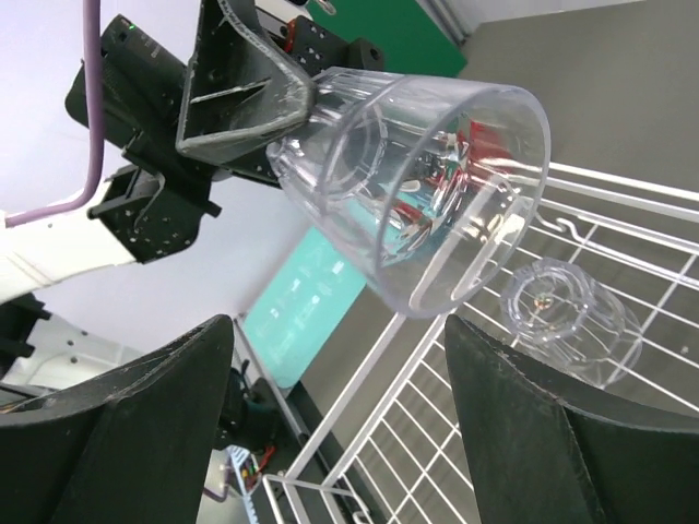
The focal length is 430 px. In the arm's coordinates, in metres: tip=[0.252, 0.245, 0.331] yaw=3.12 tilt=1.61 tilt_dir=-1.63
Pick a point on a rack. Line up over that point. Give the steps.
Rack: pixel (627, 229)
Going straight down, the gripper lands at: (603, 506)
Gap right in the image ~ 0.114 m
Gap up in the image ~ 0.207 m
Image right, in the arm's axes = (cos(yaw), sin(yaw)) = (cos(3.12), sin(3.12)) = (-1.000, 0.022)
Image up, in the arm's axes = (-sin(yaw), cos(yaw)) = (-0.022, -1.000)
Move = gap right * image right + gap up * image up = 0.114 * (-1.000, 0.022) + 0.207 * (-0.022, -1.000) = (-0.119, -0.204) m
Target = tip + move = (0.252, 0.245) + (-0.119, -0.204) = (0.133, 0.041) m
Length of the move = sqrt((-0.119)**2 + (-0.204)**2) = 0.236 m
Already lined up (within 0.02 m)? 0.236 >= 0.02, so no
